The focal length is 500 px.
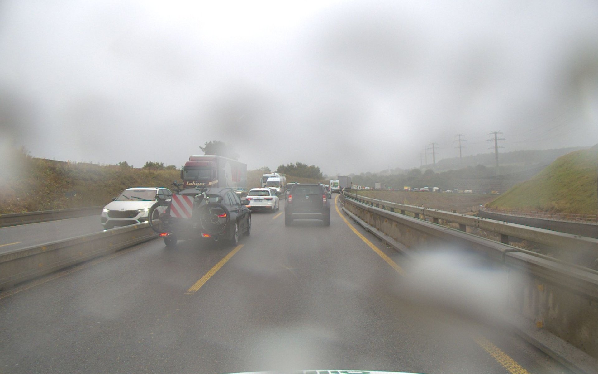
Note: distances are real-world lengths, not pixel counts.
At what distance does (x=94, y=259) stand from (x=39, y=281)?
88.2 inches

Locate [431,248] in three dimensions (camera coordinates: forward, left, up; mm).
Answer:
(8501, -2151, -1047)

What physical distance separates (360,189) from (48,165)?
985 inches

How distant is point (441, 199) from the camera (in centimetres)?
923

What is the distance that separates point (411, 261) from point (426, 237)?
788 mm

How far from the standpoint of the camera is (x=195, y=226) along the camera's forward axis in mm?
10960

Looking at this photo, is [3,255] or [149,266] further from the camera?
[149,266]

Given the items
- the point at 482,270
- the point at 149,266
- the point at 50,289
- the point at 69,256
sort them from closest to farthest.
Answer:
the point at 482,270 → the point at 50,289 → the point at 69,256 → the point at 149,266

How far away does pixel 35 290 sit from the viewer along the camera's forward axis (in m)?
8.09

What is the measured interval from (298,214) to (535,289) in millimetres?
14244

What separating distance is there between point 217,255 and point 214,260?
6.2 inches

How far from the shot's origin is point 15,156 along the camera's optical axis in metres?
33.7

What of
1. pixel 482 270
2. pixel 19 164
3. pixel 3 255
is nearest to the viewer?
pixel 482 270

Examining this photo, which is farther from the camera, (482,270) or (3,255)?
(3,255)

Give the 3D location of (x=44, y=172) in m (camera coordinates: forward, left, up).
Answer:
(36.89, 19.04, 0.78)

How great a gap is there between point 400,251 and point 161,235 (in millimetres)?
5317

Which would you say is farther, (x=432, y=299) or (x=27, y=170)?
(x=27, y=170)

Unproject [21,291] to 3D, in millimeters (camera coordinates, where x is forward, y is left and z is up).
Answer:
(7374, 4140, -1496)

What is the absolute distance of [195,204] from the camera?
11.0 meters

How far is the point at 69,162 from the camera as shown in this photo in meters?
44.4

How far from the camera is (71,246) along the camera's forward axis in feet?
30.5

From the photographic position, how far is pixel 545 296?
4697 millimetres

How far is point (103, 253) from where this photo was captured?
34.3 feet
